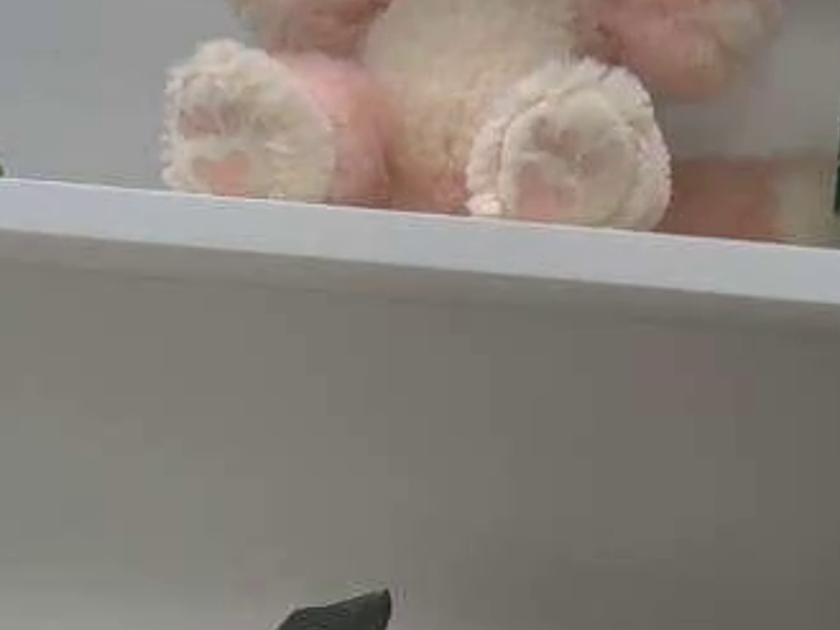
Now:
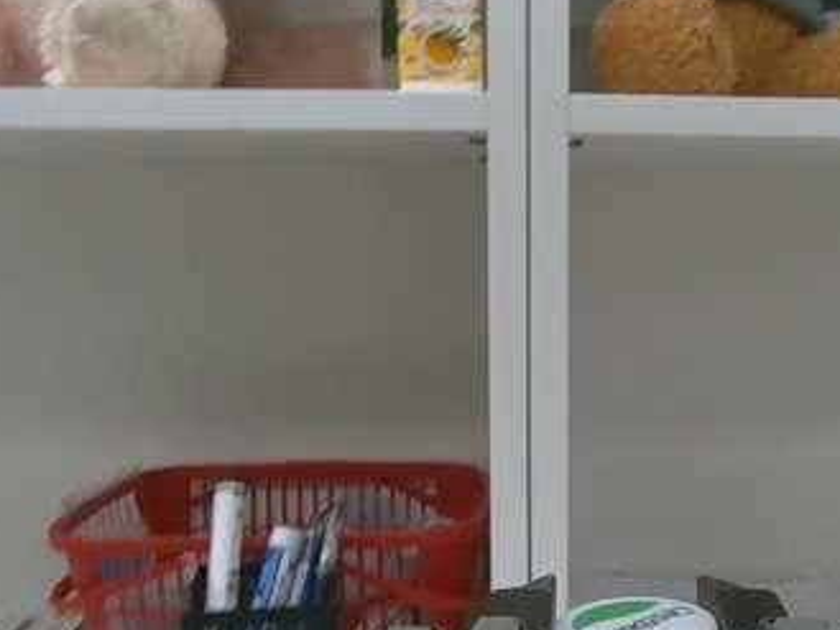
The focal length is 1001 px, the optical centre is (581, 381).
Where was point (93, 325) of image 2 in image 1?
[376, 492]
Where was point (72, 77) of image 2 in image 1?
[509, 205]
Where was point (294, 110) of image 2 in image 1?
[826, 277]
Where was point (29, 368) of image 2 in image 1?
[292, 537]
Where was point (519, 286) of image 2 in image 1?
out of view
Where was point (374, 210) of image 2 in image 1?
[733, 385]
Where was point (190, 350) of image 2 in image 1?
[487, 535]
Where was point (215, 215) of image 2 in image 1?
[541, 374]
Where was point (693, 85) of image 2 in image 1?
out of view
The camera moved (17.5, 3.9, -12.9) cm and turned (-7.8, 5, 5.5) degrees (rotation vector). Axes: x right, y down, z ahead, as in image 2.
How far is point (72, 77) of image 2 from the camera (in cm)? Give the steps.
Same point in image 1: (509, 205)
Lens distortion: small
With the camera's turn undone = (509, 205) rotated by (7.8, -5, -5.5) degrees = (392, 70)
Parallax in x = 392 - 72 = 320 px
Pixels from centre = 392 - 581 = -189 px
Depth = (focal length * move right - pixels from centre * move ahead) / parallax = (1001 * 17.5 - (-189) * (-12.9)) / 320 = (17517.5 - 2438.1) / 320 = 15079.4 / 320 = 47.1 cm
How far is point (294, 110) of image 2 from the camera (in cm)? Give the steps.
Same point in image 1: (826, 277)
Lens distortion: small
With the camera's turn undone = (826, 277) rotated by (7.8, -5, -5.5) degrees = (722, 120)
Parallax in x = 722 - 294 = 428 px
Pixels from centre = 722 - 581 = 141 px
Depth = (focal length * move right - pixels from centre * move ahead) / parallax = (1001 * 17.5 - 141 * (-12.9)) / 428 = (17517.5 - (-1818.9)) / 428 = 19336.4 / 428 = 45.2 cm
